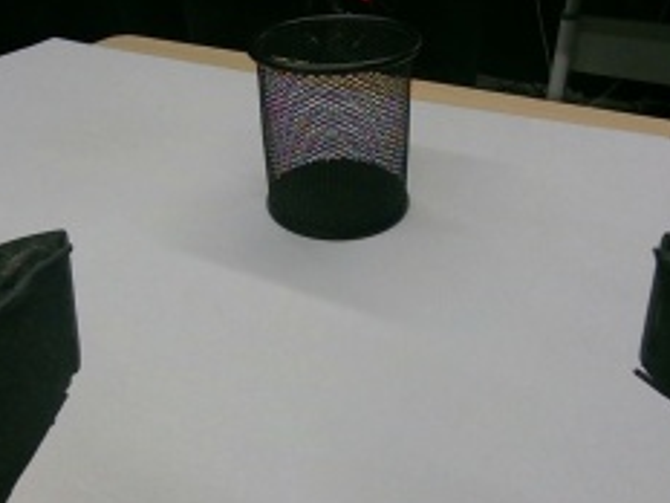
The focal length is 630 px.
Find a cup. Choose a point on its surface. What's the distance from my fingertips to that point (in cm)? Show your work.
Where the fingertips would meet: at (351, 252), depth: about 11.2 cm
Cup: at (350, 99), depth: about 29.9 cm
Ahead = object depth - fingertip depth = 29.9 - 11.2 = 18.7 cm
Right of the fingertips: about 1.4 cm
Down from the fingertips: about -6.2 cm
Total distance = sqrt(ahead^2 + right^2 + down^2) = sqrt(18.7^2 + 1.4^2 + (-6.2)^2) = 19.8 cm
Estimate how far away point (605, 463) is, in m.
0.220
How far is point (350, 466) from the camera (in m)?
0.223
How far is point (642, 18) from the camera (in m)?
1.699
